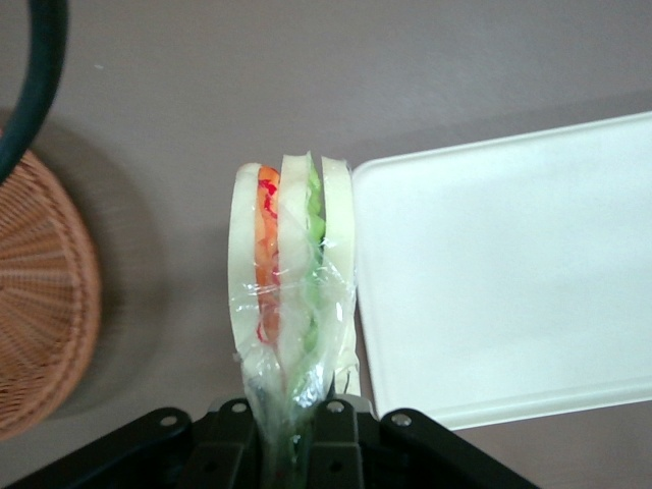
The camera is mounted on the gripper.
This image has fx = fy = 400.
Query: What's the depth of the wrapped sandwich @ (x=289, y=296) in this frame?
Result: 13.3 cm
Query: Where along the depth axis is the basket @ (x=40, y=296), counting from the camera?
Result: 35.6 cm
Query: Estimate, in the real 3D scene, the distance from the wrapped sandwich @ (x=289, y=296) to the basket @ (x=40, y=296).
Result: 33.5 cm
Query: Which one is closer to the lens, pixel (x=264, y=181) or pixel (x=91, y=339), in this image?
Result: Pixel (x=264, y=181)
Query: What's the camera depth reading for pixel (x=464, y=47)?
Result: 33.2 cm
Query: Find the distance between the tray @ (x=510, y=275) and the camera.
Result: 36.3 cm
